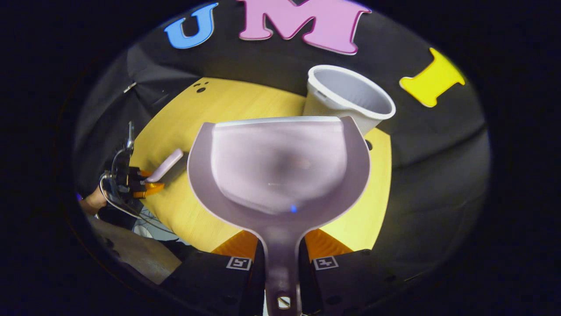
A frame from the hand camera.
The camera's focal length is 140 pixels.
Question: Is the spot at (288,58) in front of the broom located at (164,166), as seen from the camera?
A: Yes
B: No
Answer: B

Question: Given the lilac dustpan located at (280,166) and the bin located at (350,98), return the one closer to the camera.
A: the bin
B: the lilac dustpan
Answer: B

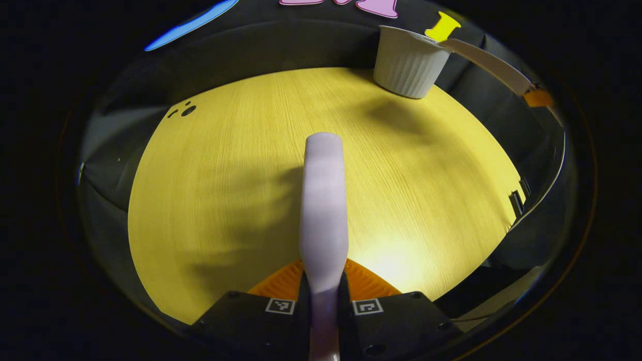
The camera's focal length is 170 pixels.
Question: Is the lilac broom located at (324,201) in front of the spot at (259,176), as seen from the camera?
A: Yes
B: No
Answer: A

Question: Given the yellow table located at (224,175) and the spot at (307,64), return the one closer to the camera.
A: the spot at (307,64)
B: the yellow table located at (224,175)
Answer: B

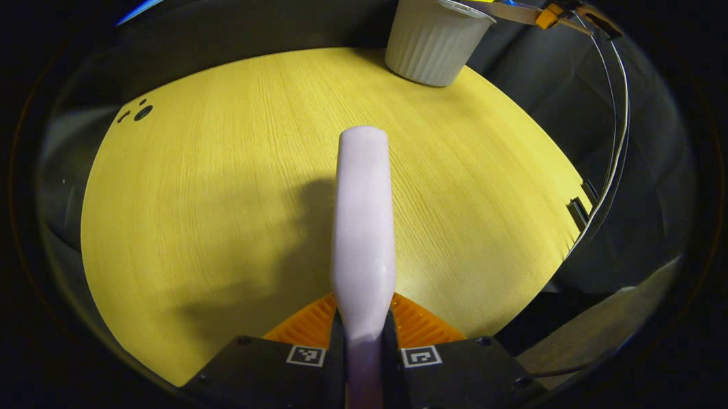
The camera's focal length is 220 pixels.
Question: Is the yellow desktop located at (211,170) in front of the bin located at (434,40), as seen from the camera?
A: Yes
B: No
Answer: A

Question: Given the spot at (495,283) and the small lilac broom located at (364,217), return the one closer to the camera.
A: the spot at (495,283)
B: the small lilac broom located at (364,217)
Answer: B

